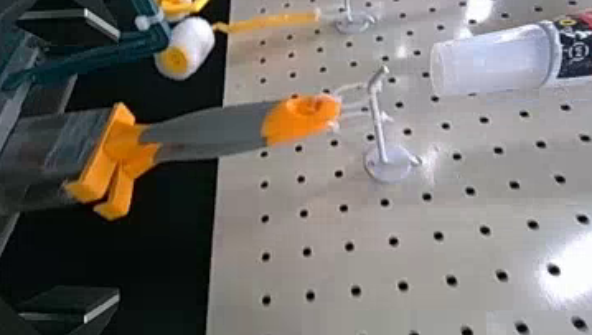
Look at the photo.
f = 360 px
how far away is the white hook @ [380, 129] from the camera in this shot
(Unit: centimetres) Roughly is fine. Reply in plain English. From where the picture was taken, the white hook @ [380, 129] is about 23 cm away.
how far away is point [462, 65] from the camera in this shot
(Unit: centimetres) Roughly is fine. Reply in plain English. From where the picture was taken, point [462, 65] is about 19 cm away.
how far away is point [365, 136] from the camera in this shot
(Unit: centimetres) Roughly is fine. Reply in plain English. From where the picture was taken, point [365, 136] is about 29 cm away.
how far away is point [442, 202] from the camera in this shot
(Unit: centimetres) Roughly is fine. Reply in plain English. From where the picture was taken, point [442, 202] is about 25 cm away.
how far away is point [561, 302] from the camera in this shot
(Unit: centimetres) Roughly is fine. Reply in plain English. From where the picture was taken, point [561, 302] is about 20 cm away.
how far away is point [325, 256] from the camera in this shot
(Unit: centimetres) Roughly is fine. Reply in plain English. From where the picture was taken, point [325, 256] is about 24 cm away.
